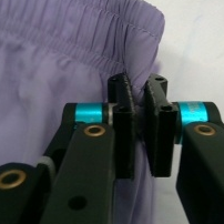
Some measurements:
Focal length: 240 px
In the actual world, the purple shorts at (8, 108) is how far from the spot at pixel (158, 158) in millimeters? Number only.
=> 79
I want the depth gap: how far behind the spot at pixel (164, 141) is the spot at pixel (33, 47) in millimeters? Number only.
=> 55
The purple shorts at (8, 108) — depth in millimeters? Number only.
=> 120
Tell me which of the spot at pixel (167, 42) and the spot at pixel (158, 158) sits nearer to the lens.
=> spot at pixel (158, 158)
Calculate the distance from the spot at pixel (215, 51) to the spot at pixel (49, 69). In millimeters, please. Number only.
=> 92
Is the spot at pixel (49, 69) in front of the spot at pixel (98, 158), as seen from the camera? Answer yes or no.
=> No
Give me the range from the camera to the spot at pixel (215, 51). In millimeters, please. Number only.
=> 133
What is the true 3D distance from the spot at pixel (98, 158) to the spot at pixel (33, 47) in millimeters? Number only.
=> 99
